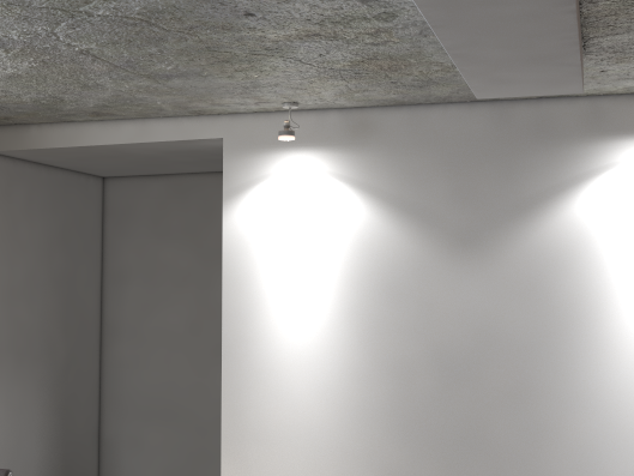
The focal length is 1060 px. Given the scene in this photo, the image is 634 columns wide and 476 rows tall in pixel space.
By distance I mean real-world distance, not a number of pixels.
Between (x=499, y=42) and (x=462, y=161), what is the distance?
1.79 meters

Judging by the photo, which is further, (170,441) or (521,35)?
(170,441)

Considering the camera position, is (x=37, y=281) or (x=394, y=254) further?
(x=37, y=281)

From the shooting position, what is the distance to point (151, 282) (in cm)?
656

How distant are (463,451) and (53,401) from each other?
8.26ft

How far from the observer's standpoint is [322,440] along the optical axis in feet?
15.9

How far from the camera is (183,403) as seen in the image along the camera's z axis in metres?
6.47

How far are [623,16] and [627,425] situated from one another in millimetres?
1955

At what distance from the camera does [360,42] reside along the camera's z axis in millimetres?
3566

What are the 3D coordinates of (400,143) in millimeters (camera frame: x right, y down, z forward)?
(375, -428, 4819)

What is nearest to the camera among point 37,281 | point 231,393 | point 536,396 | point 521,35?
point 521,35

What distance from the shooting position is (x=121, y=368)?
6.59 metres

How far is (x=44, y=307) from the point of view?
594cm

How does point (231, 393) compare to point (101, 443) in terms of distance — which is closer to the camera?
point (231, 393)

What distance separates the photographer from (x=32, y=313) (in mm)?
5811

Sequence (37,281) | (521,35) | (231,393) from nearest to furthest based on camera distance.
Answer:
(521,35) → (231,393) → (37,281)

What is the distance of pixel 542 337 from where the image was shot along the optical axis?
4635 millimetres

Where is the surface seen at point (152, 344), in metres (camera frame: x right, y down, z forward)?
(-1.01, 0.66, 6.54)

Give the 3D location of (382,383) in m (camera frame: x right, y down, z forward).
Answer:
(0.29, 0.64, 4.80)

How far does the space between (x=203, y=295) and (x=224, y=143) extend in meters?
1.67

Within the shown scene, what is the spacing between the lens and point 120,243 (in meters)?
6.62

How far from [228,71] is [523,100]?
1405mm

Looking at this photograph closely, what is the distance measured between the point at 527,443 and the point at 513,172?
1.16 m
